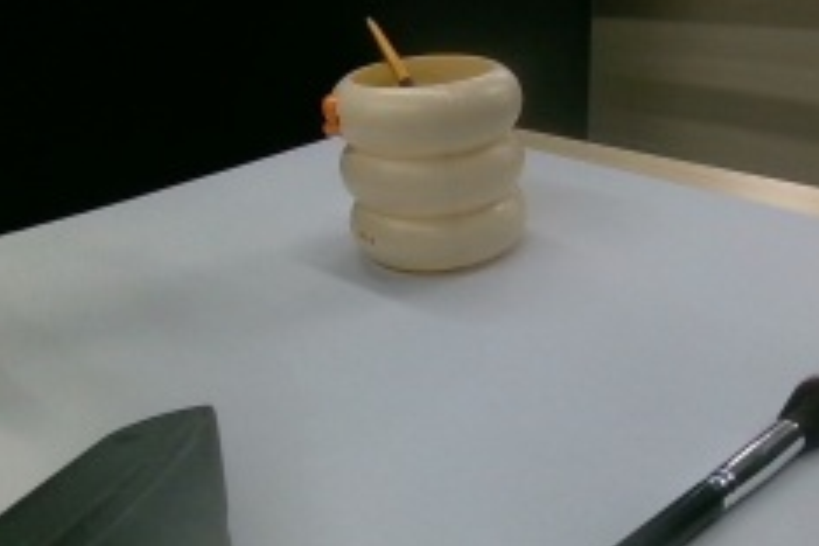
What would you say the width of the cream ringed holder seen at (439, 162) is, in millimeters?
97
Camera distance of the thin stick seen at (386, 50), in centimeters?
42.3
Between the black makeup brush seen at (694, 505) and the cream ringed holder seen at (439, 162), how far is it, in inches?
9.0
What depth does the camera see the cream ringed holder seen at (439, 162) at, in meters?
0.383
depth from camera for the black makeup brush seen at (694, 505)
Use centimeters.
24.1
